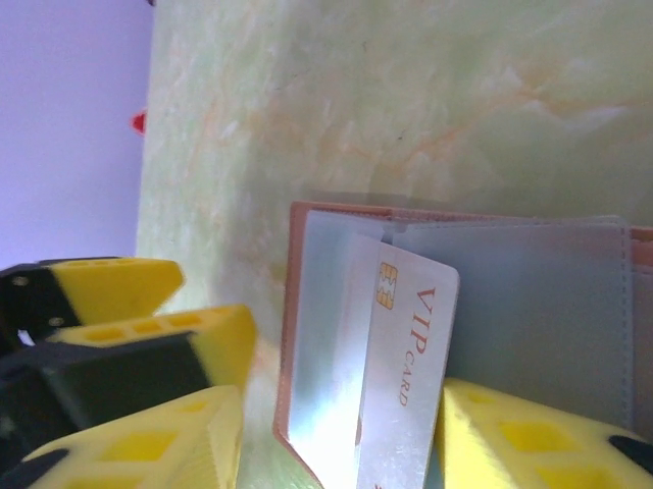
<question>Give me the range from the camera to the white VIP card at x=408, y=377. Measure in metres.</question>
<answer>0.093</answer>
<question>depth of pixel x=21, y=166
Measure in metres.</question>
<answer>0.489</answer>
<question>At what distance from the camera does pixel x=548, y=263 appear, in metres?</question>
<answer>0.083</answer>
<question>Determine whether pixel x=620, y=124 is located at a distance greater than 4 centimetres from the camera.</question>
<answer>yes</answer>
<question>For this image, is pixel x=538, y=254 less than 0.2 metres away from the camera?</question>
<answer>yes</answer>
